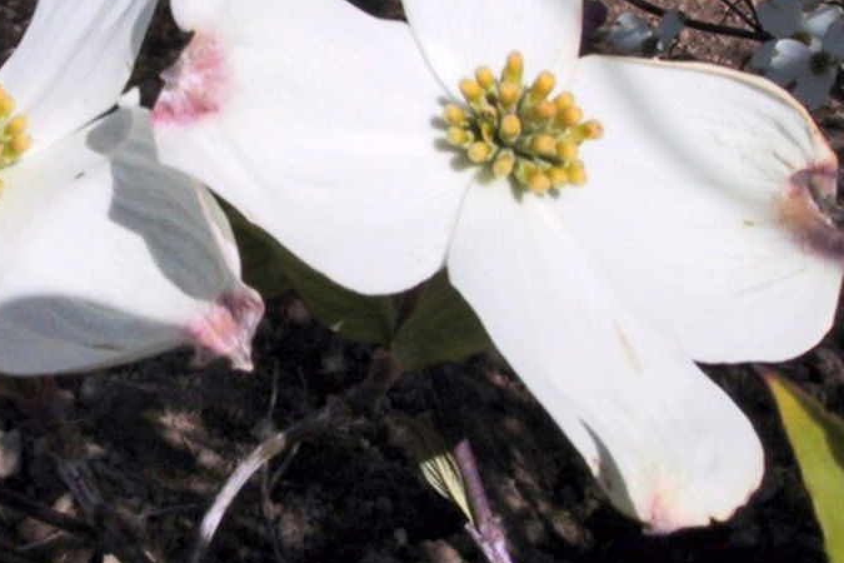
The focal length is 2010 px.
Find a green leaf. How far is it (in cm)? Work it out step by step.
Location: (311, 288)
Opposite edges: (225, 212), (389, 337)
Size in the image = sqrt((389 - 225)^2 + (337 - 212)^2) = 206 px
True size: about 2.2 cm
Depth = focal length * true size / size in the image = 2010 * 2.2 / 206 = 21.5 cm
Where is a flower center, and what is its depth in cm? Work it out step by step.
Location: (520, 128)
Opposite edges: (462, 93), (585, 168)
Size in the image = sqrt((585 - 462)^2 + (168 - 93)^2) = 144 px
True size: about 1.6 cm
Depth = focal length * true size / size in the image = 2010 * 1.6 / 144 = 22.3 cm
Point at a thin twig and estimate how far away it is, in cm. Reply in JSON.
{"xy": [280, 446], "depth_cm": 25.0}
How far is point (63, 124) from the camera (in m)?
0.223
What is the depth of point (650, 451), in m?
0.195
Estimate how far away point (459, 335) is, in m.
0.210
